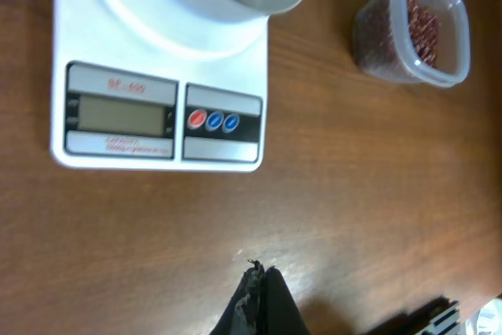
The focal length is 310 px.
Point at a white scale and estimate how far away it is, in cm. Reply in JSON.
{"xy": [162, 59], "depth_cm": 21.5}
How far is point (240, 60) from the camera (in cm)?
25.3
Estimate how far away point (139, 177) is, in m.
0.23
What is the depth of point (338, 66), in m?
0.36
